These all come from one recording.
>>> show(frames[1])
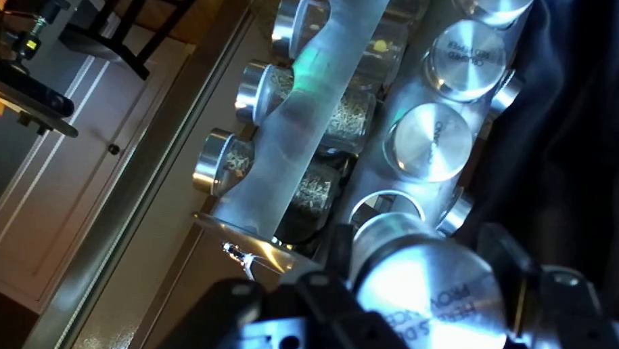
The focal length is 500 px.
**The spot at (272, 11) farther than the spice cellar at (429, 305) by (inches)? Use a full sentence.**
From the camera, the spot at (272, 11) is more distant than the spice cellar at (429, 305) by 24.6 in.

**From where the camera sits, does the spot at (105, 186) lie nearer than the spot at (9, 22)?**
No.

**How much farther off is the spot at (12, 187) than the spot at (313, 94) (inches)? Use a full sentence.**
How much farther the spot at (12, 187) is than the spot at (313, 94) from the camera: 133.5 in.

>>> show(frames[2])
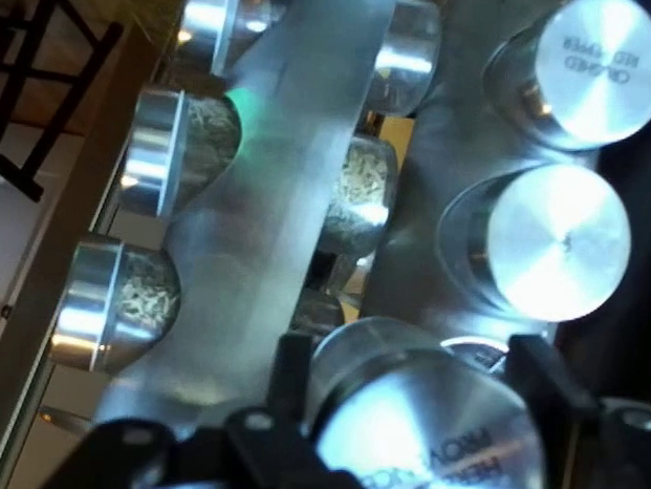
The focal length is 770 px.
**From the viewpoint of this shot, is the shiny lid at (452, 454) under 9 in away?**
Yes.

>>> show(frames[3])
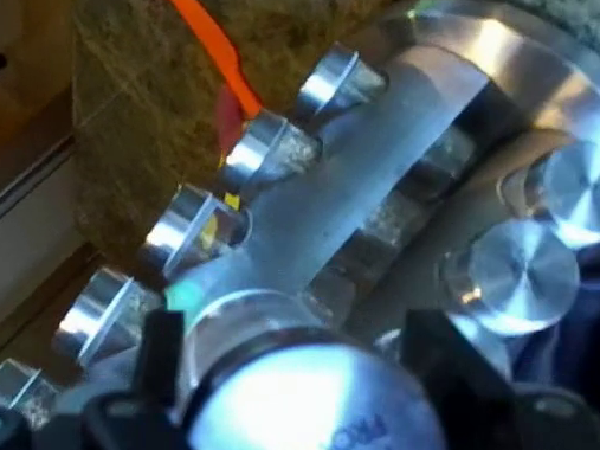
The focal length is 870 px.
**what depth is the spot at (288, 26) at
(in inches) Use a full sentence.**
From the lens, the spot at (288, 26) is about 21.3 in away.

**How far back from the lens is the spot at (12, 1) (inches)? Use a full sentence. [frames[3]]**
In camera coordinates, the spot at (12, 1) has a depth of 101.5 in.

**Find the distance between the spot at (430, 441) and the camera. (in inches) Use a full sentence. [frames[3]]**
The distance from the camera to the spot at (430, 441) is 5.8 in.

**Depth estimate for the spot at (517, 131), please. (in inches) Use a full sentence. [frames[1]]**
The camera sees the spot at (517, 131) at a depth of 17.9 in.

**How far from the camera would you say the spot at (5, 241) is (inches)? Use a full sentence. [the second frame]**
Along the camera's viewing axis, the spot at (5, 241) is 150.4 in out.

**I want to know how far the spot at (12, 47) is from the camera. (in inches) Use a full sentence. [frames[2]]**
The z-distance from the camera to the spot at (12, 47) is 107.3 in.

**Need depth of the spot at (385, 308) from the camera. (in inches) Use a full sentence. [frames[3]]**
The spot at (385, 308) lies at roughly 15.1 in from the camera.

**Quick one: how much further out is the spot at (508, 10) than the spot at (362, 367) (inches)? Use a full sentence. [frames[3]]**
The spot at (508, 10) is more remote from the camera than the spot at (362, 367) by 11.6 in.

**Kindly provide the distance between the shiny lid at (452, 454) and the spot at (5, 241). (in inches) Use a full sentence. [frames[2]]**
The estimated distance from the spot at (5, 241) to the shiny lid at (452, 454) is 158.8 in.

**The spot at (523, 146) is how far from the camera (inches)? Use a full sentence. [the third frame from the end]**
The spot at (523, 146) is at a depth of 17.9 in.

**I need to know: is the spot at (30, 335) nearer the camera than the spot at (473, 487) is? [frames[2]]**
No.

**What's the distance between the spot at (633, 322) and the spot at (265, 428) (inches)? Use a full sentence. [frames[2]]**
The distance from the spot at (633, 322) to the spot at (265, 428) is 12.7 in.

